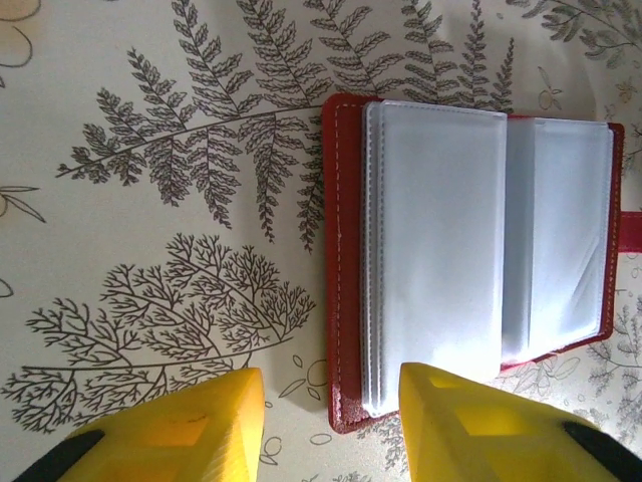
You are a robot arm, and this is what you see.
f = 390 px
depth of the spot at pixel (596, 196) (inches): 6.7
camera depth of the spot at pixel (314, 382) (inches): 4.9
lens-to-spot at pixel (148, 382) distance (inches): 3.9
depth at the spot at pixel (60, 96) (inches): 3.4
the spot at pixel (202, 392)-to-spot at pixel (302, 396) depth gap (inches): 1.7
